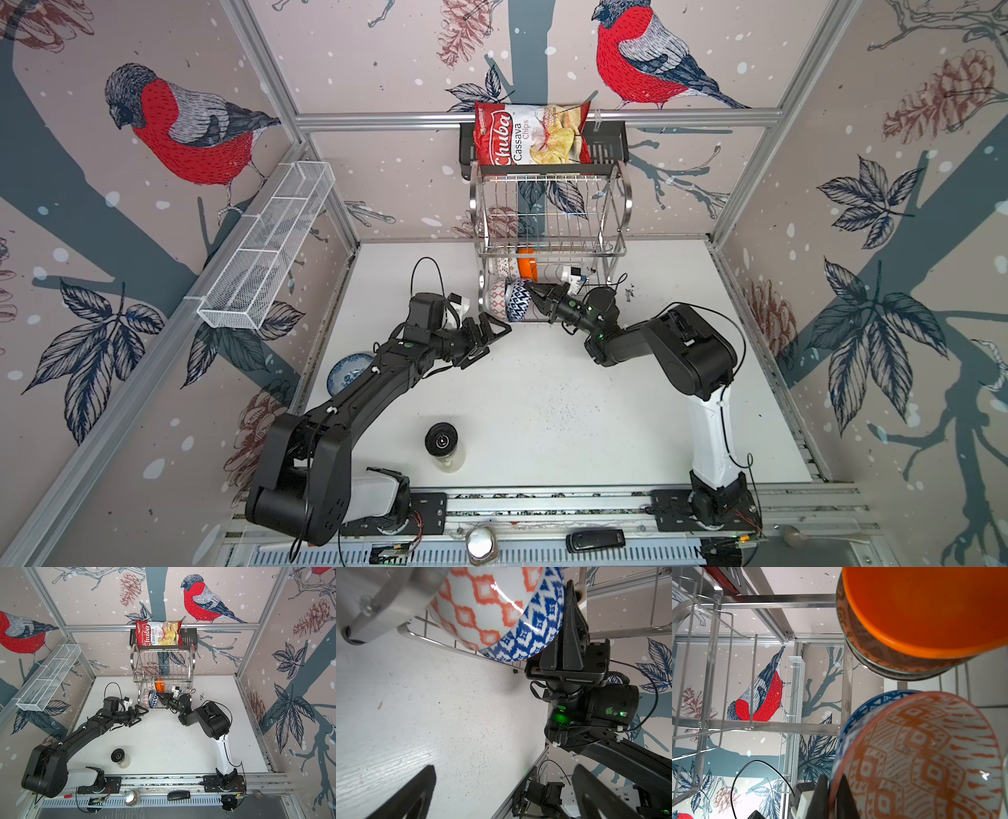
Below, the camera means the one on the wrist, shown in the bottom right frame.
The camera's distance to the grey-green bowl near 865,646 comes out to 12 centimetres.
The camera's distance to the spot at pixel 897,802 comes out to 13 centimetres.
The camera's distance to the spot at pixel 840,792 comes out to 8 centimetres.
